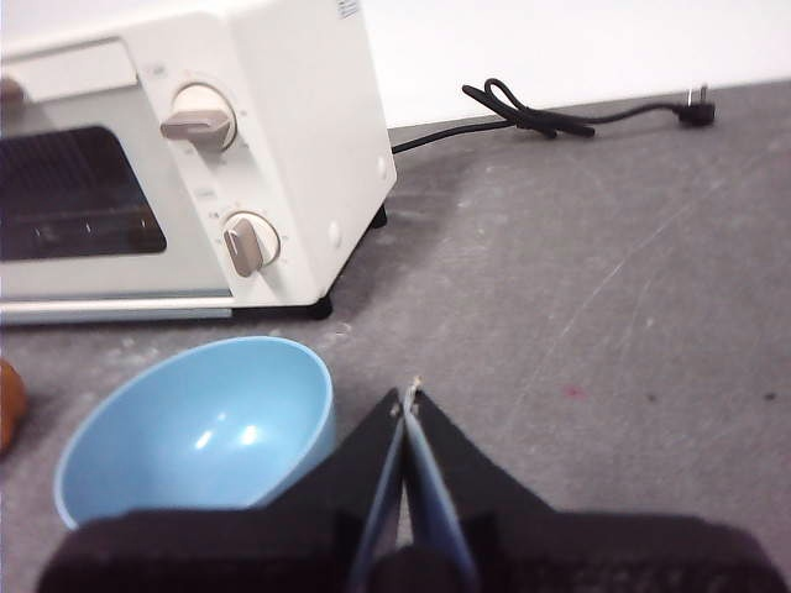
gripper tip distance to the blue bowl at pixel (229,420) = 20 cm
